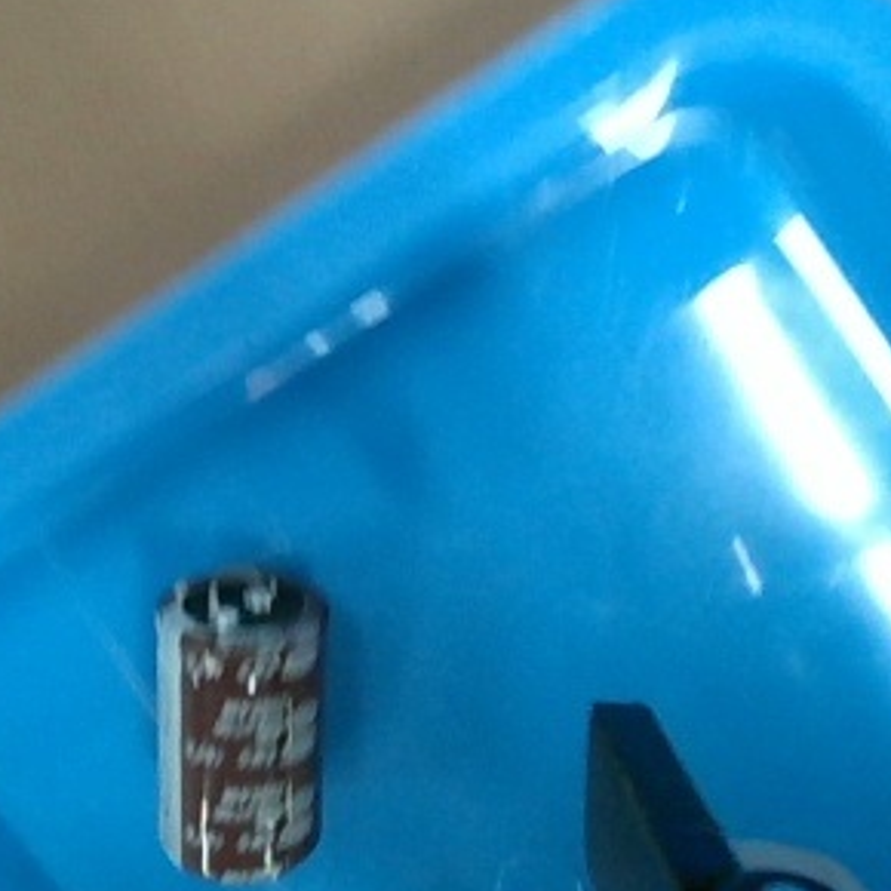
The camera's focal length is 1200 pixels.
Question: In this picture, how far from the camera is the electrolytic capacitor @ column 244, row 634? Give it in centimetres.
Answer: Approximately 19.8 centimetres.

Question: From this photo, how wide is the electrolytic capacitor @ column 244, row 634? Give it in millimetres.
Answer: Approximately 27 millimetres.

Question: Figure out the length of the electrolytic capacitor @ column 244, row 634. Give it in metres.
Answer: Approximately 0.053 metres.

